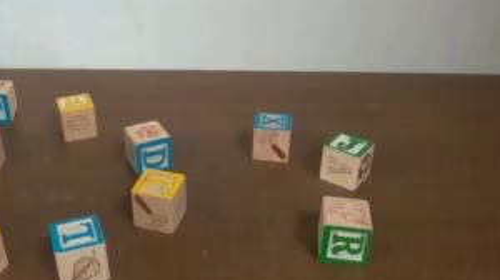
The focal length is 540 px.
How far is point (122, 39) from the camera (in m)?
0.616
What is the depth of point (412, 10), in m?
0.590
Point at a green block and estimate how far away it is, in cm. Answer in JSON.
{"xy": [345, 244], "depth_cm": 33.9}
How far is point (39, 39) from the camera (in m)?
0.620
